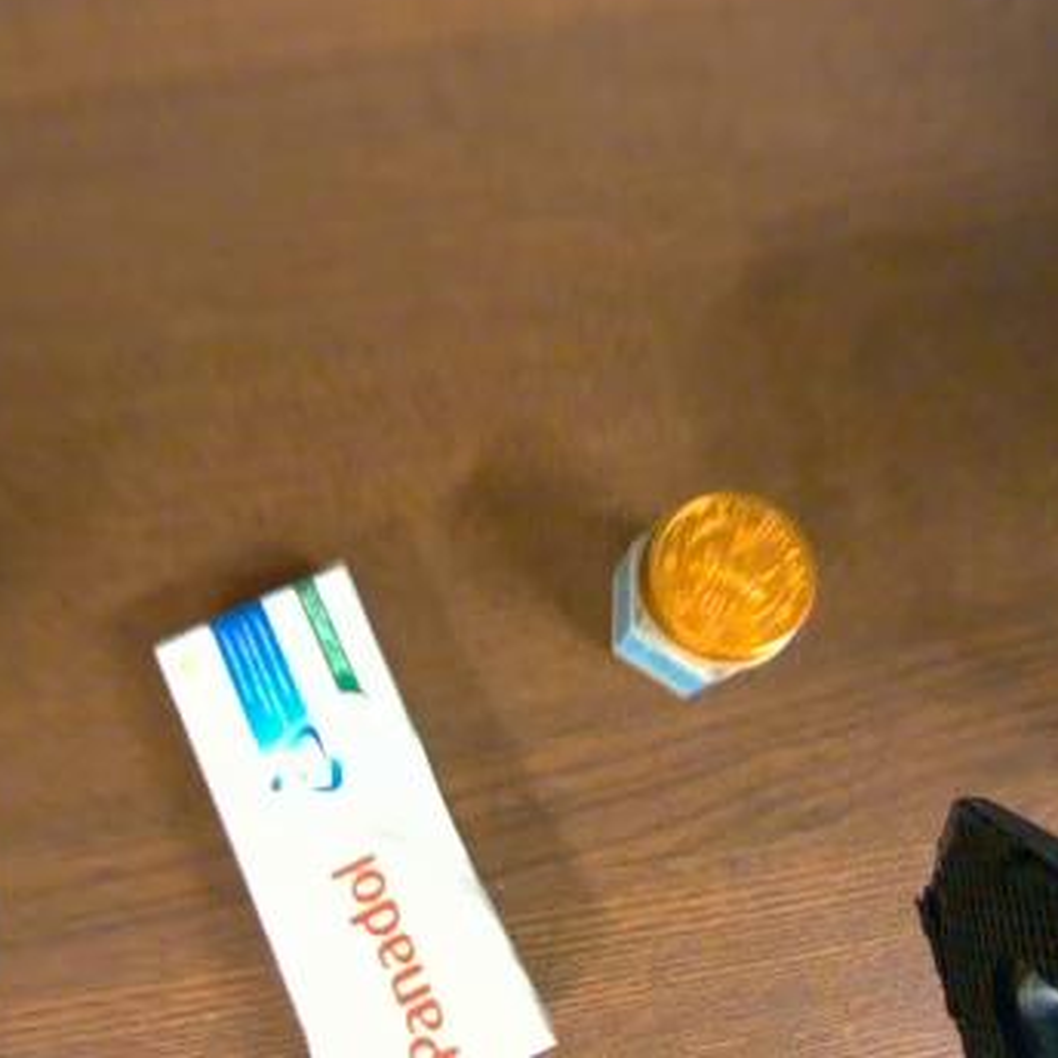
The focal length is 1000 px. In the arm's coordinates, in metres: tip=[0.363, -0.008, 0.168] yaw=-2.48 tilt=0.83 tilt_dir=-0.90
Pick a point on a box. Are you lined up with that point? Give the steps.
Box: pixel (389, 945)
Where the gripper would land if lowered straight down: (461, 884)
Gap right in the picture ≈ -0.015 m
Gap up in the picture ≈ -0.013 m
Picture right, in the arm's axes = (cos(yaw), sin(yaw)) = (cos(-2.48), sin(-2.48)) = (-0.789, -0.614)
Picture up, in the arm's axes = (-sin(yaw), cos(yaw)) = (0.614, -0.789)
Move = gap right × picture right + gap up × picture up = -0.015 × (-0.789, -0.614) + (-0.013) × (0.614, -0.789) = (0.004, 0.019) m
New position = tip + move = (0.363, -0.008) + (0.004, 0.019) = (0.367, 0.011) m
Distance to move = √(0.004² + 0.019²) = 0.019 m
Lined up (within 0.02 m)? 0.019 < 0.02, so yes
